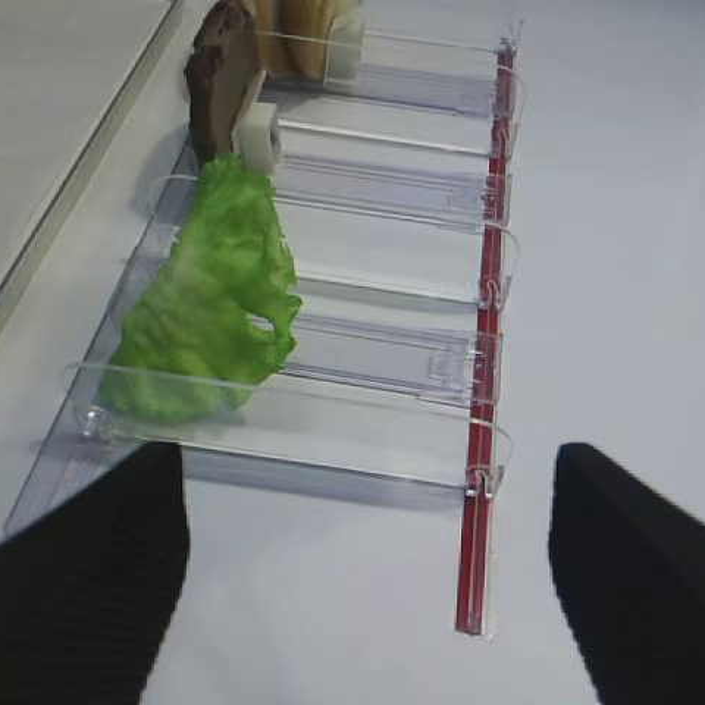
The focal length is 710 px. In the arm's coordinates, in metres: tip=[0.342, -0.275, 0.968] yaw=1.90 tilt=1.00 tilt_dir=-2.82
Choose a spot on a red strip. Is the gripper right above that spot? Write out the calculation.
Red strip: at (476, 522)
Where the gripper would land: (355, 672)
Gap right in the image ~ 0.048 m
Gap up in the image ~ 0.057 m
Image right, in the arm's axes = (cos(yaw), sin(yaw)) = (cos(1.90), sin(1.90)) = (-0.323, 0.946)
Image up, in the arm's axes = (-sin(yaw), cos(yaw)) = (-0.946, -0.323)
Move = gap right * image right + gap up * image up = 0.048 * (-0.323, 0.946) + 0.057 * (-0.946, -0.323) = (-0.069, 0.027) m
Target = tip + move = (0.342, -0.275) + (-0.069, 0.027) = (0.273, -0.248) m
Length of the move = sqrt((-0.069)**2 + 0.027**2) = 0.074 m
Lined up (within 0.02 m)? 0.074 >= 0.02, so no
